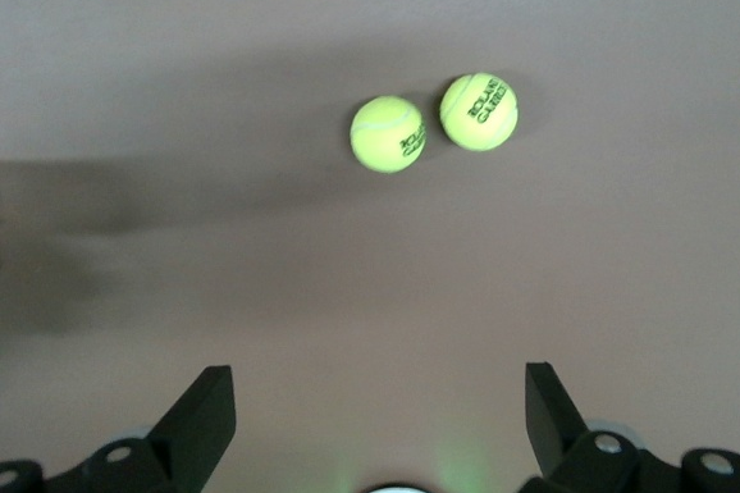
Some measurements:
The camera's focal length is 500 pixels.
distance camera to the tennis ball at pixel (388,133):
43 centimeters
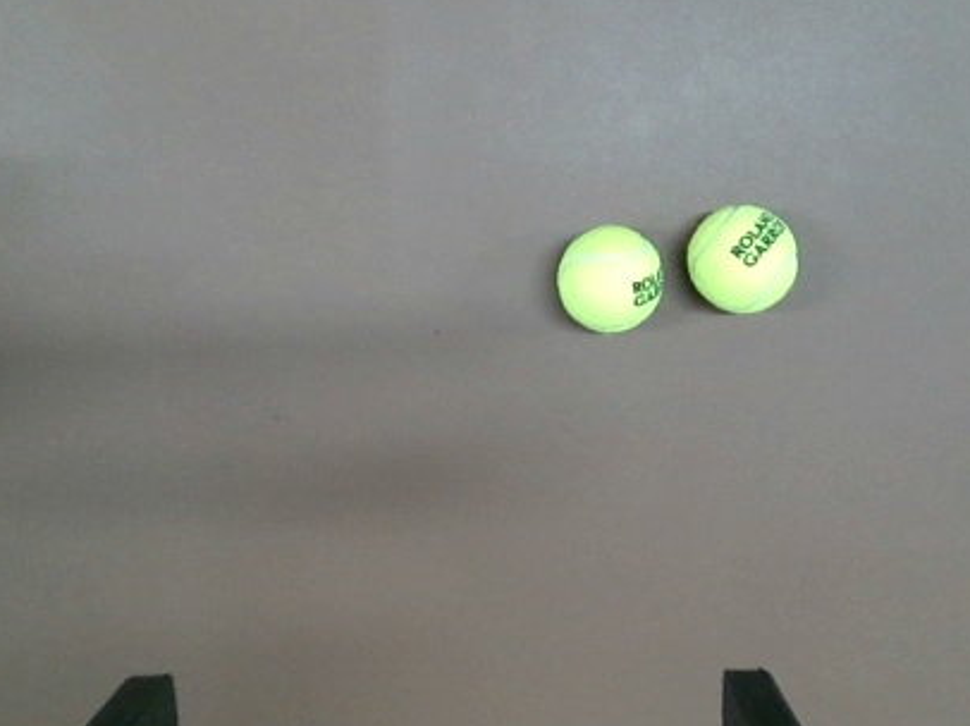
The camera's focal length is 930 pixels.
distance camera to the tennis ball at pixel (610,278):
57 centimeters
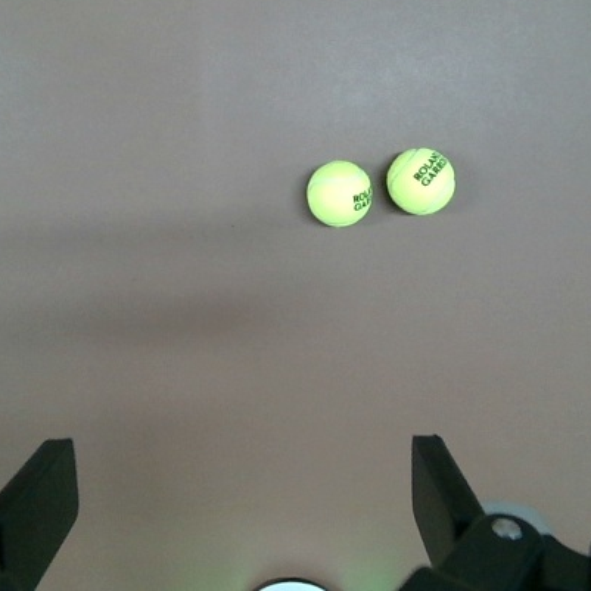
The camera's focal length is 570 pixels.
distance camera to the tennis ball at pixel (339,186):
57 centimeters
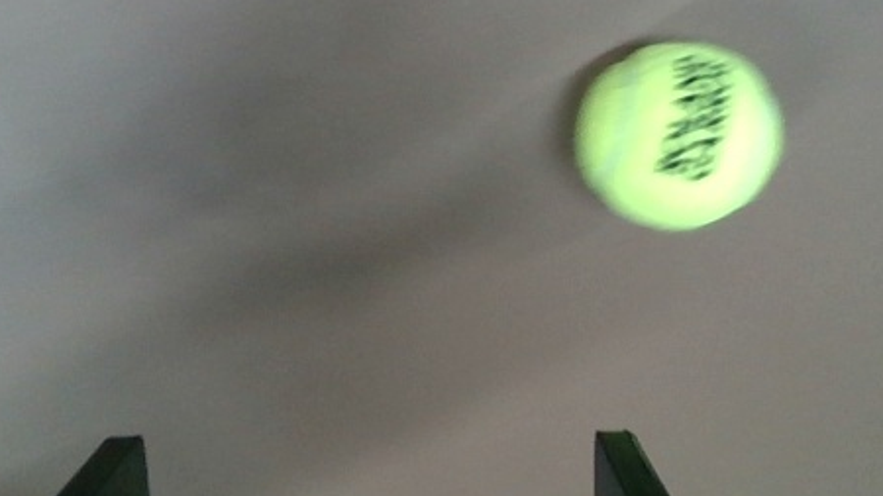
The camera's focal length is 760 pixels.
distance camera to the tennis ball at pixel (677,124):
26 centimeters
